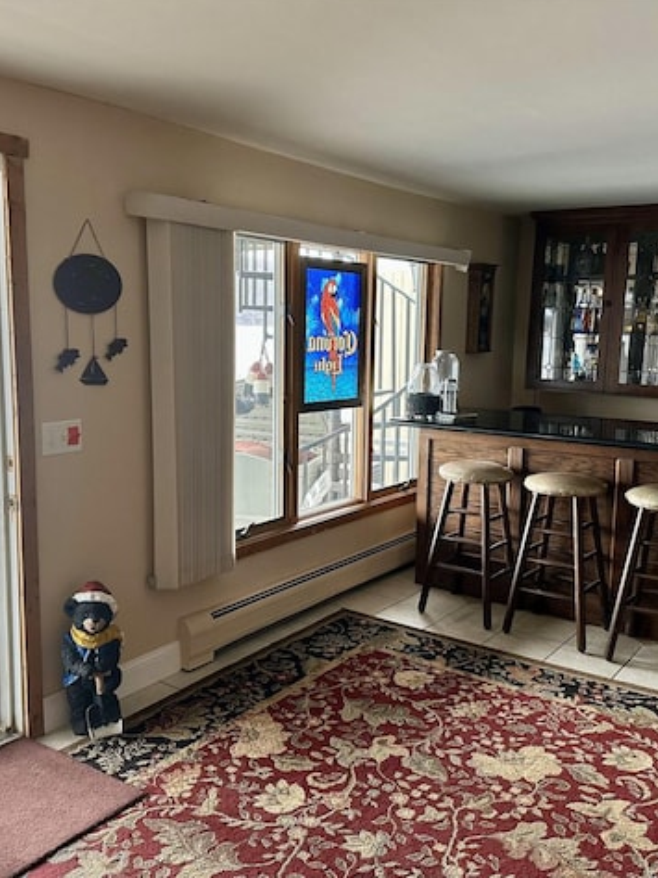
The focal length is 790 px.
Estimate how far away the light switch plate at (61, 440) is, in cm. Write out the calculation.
Opposite edges: (40, 438), (82, 438)
Actual size ≈ 15.0 cm
Size in pixels = 82 − 40 = 42 px
Depth = focal length × actual size / size in pixels = 790 × 15.0 / 42 = 282.1 cm
